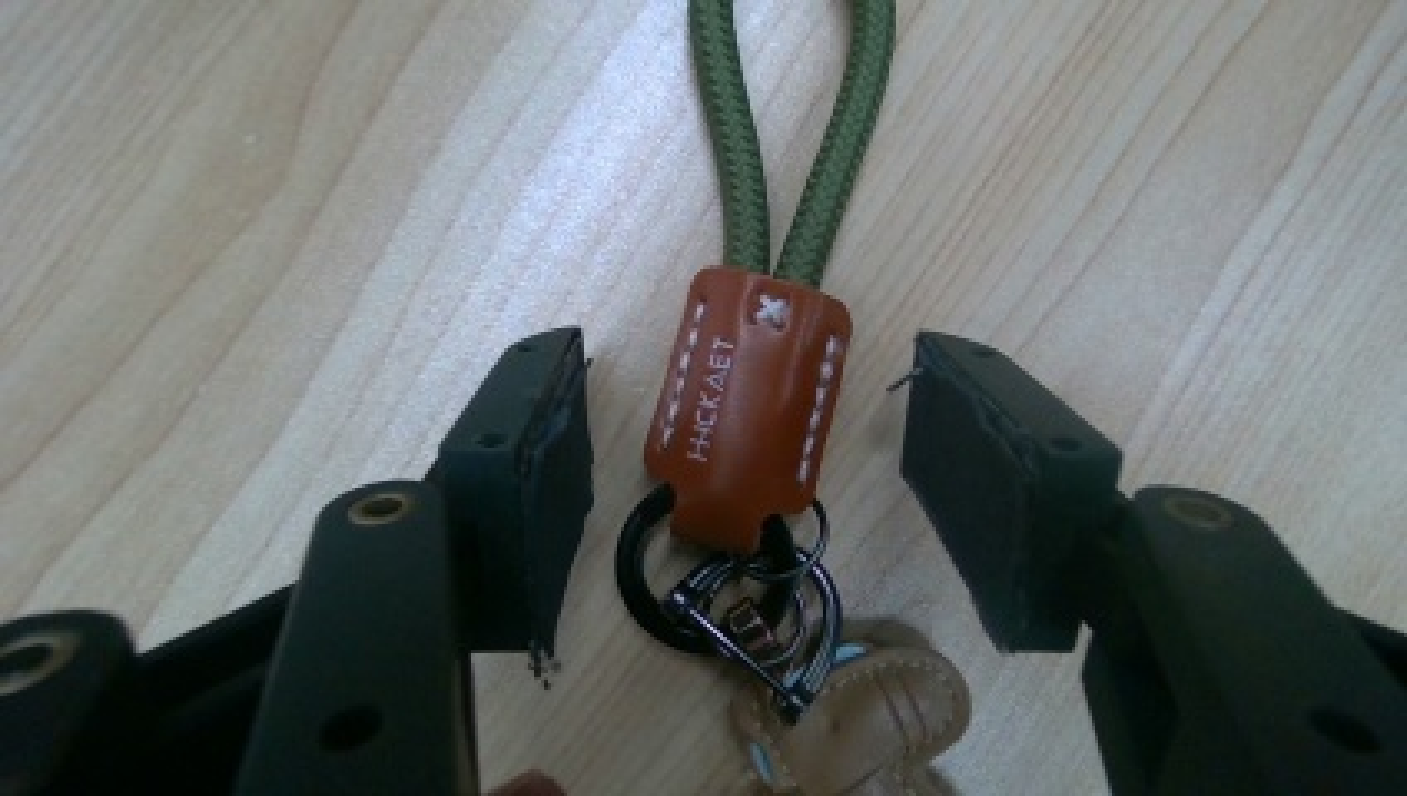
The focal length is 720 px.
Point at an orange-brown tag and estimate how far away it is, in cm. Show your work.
Position in the image: (735, 442)
Endpoints: (710, 546), (777, 279)
Size in pixels = √((777 − 710)² + (546 − 279)²) = 275 px
Physical size ≈ 4.0 cm
Depth = focal length × physical size ÷ size in pixels = 720 × 4.0 ÷ 275 = 10.5 cm
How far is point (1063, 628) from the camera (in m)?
0.079
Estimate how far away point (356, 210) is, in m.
0.112
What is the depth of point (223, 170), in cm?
11.1
